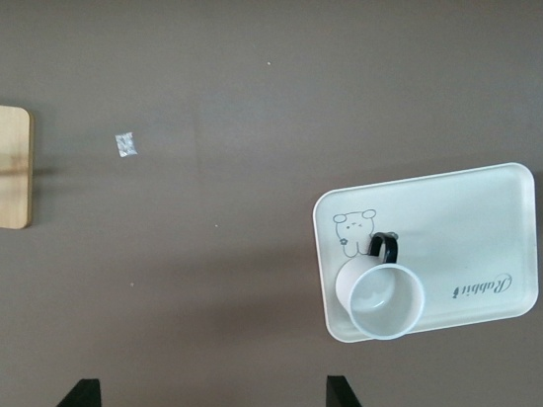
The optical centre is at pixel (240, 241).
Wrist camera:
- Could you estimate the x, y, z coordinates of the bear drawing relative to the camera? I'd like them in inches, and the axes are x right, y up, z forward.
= 6.2, 0.8, 20.9
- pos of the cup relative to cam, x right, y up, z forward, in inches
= 7.9, -2.9, 21.4
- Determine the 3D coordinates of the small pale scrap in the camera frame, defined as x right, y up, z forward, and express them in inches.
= -6.1, 5.3, 20.0
